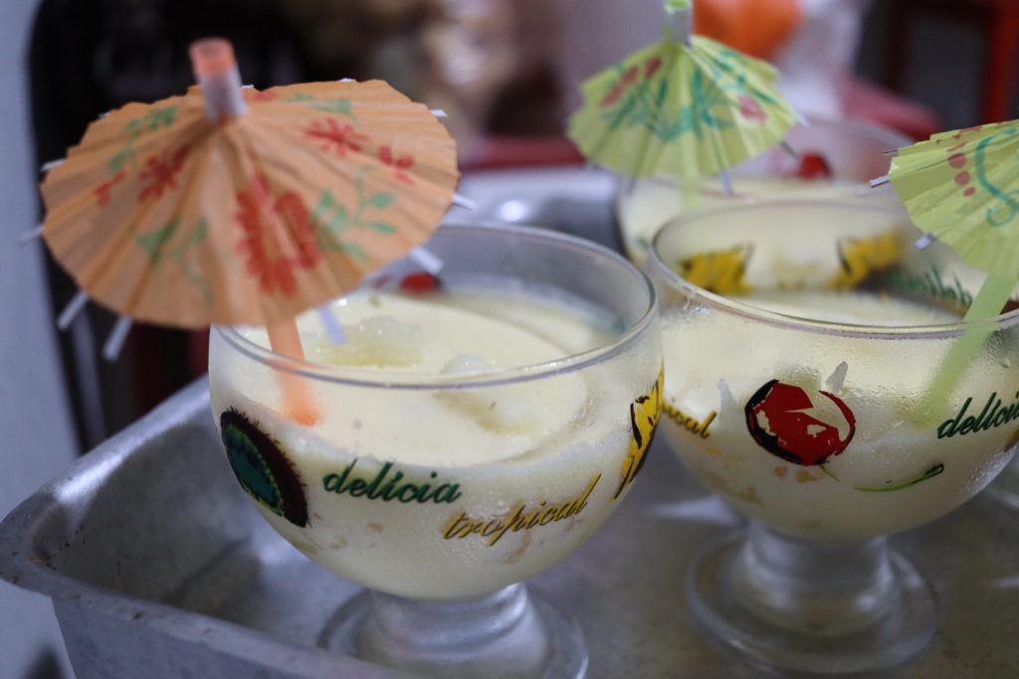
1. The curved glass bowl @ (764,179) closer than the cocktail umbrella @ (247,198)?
no
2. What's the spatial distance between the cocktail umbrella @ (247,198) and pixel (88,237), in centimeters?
They're about 3 centimeters apart.
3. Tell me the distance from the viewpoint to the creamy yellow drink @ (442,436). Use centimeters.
The camera is 34 centimeters from the creamy yellow drink @ (442,436).
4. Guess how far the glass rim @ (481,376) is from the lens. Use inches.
Looks like 13 inches.
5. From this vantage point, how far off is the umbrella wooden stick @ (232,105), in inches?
It's roughly 13 inches from the lens.
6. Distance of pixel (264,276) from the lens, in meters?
Pixel (264,276) sits about 0.31 meters away.
